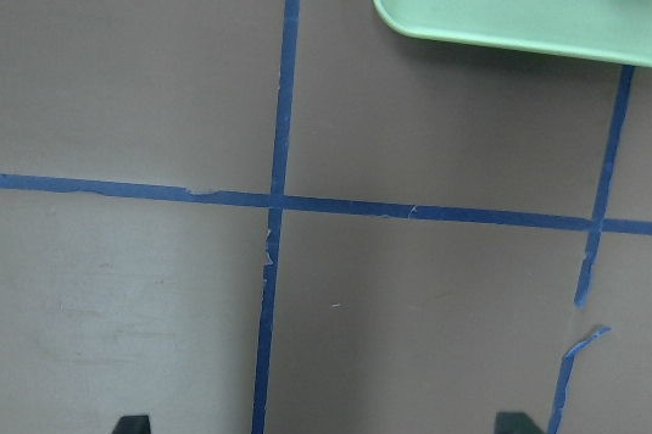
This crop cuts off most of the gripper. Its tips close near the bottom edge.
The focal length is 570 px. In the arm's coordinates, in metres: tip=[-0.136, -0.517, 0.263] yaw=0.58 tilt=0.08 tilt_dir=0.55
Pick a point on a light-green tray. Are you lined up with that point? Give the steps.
Light-green tray: at (618, 31)
Where the gripper would land: (276, 269)
Offset right in the image ≈ 0.238 m
Offset up in the image ≈ 0.162 m
Image right, in the arm's axes = (cos(yaw), sin(yaw)) = (cos(0.58), sin(0.58)) = (0.836, 0.548)
Image up, in the arm's axes = (-sin(yaw), cos(yaw)) = (-0.548, 0.836)
Move = offset right · image right + offset up · image up = 0.238 · (0.836, 0.548) + 0.162 · (-0.548, 0.836) = (0.110, 0.266) m
Target = tip + move = (-0.136, -0.517) + (0.110, 0.266) = (-0.026, -0.251) m
Length of the move = √(0.110² + 0.266²) = 0.288 m
Lined up (within 0.02 m)? 0.288 ≥ 0.02, so no
